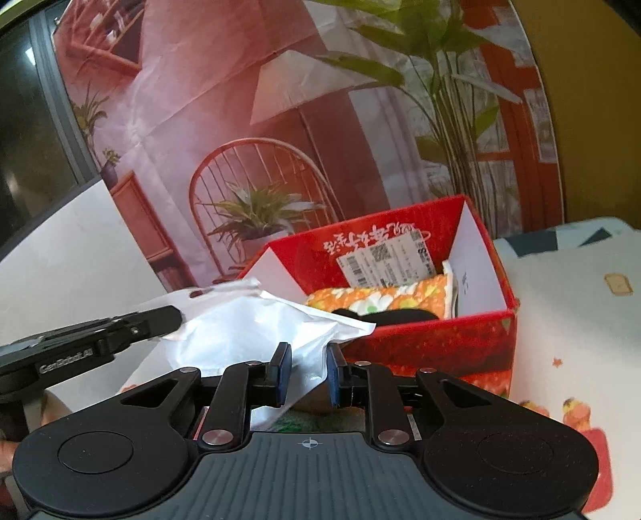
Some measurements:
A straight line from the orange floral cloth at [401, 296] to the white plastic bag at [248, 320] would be 208 millimeters long.
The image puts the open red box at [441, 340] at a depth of 184 millimeters.
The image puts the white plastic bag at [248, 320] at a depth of 175 millimeters.
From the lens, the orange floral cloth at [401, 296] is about 328 millimeters away.
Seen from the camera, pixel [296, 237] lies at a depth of 446 millimeters.
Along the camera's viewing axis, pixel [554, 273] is 311 millimeters out.
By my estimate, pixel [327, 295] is 390 millimeters from the camera.
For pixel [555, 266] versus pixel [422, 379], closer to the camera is pixel [422, 379].
